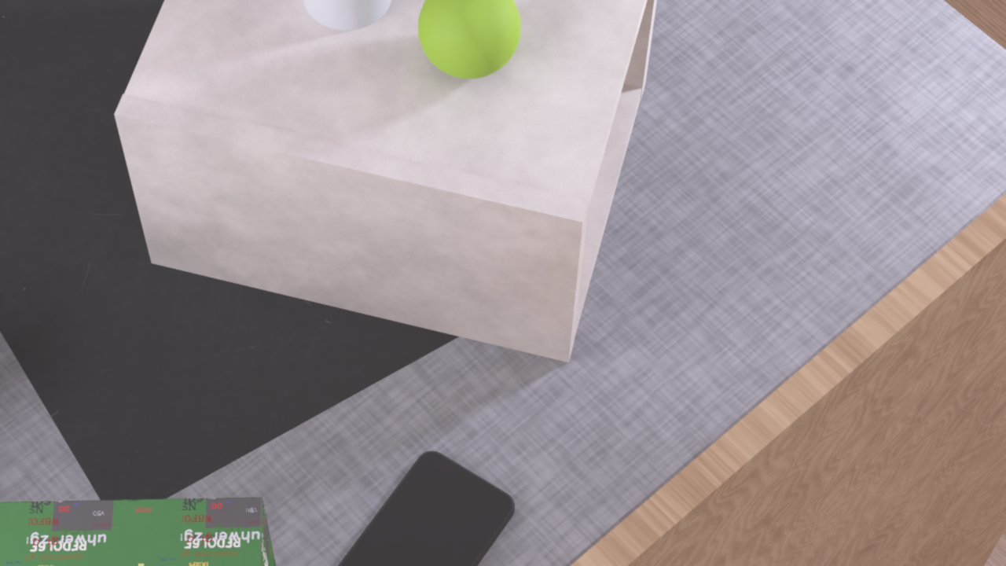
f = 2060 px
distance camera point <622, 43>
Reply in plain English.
I'd estimate 1.37 m.
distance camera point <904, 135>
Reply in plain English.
I'd estimate 1.57 m.
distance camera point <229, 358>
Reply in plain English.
I'd estimate 1.46 m.
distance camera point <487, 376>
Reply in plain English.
I'd estimate 1.46 m.
